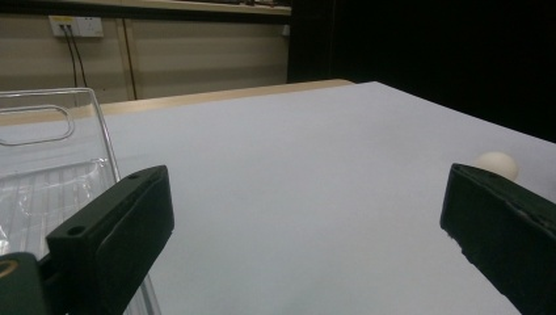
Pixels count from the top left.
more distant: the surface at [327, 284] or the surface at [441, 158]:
The surface at [441, 158].
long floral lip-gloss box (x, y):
Not in the image.
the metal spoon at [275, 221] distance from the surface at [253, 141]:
No metal spoon in this image.
